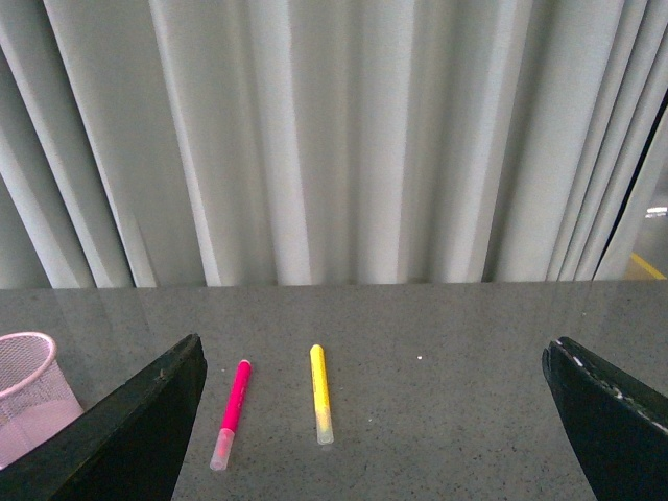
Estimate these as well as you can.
Does the surface at (514, 278) lie farther from the camera than the surface at (257, 475)?
Yes

Does the surface at (466, 172) lie farther from the camera than the surface at (169, 353)?
Yes

Does the surface at (282, 84) lie farther from the camera than the surface at (60, 261)?
No

From the camera's point of view, is the surface at (296, 68) more than 90 cm away?
No

The surface at (169, 353) to the surface at (466, 172), how far? Tell me briefly.
Roughly 55.2 cm.

